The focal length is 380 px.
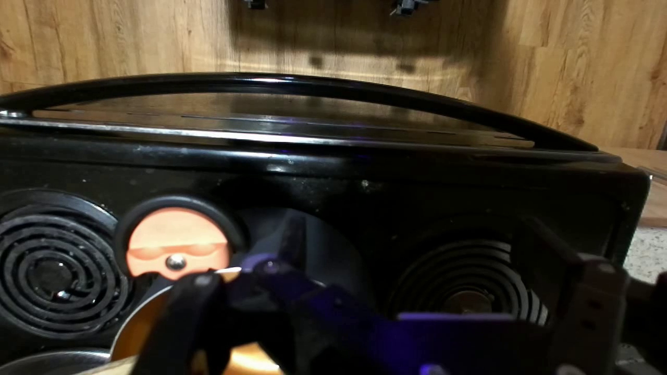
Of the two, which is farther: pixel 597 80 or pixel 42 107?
pixel 597 80

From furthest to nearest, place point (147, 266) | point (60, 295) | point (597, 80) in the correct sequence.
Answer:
point (597, 80) → point (60, 295) → point (147, 266)

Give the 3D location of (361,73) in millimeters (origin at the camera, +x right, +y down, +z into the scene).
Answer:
(84, -389, 1298)

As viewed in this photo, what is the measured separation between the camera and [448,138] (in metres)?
0.43

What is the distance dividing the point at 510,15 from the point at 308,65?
69.2 centimetres

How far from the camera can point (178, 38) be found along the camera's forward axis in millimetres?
1252

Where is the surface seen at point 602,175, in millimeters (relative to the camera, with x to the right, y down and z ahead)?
(281, -13, 406)

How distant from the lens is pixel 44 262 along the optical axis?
0.39 m

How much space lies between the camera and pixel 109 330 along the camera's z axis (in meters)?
0.43

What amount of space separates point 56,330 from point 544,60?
1.50 m

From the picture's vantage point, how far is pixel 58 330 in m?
0.42

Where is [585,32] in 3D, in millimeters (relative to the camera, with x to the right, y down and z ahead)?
(850, -534, 1308)

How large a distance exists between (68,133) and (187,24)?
40.11 inches

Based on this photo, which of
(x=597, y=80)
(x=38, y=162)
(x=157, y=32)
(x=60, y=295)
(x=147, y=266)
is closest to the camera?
(x=147, y=266)

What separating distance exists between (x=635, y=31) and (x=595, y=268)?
163.7 centimetres

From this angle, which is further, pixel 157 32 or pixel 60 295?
pixel 157 32

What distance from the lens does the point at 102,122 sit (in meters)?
0.38

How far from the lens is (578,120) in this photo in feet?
4.64

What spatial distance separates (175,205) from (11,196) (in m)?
0.26

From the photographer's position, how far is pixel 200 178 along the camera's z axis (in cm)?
37.7

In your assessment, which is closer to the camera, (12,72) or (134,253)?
(134,253)

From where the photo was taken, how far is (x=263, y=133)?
38.6cm

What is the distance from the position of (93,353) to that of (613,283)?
500 mm
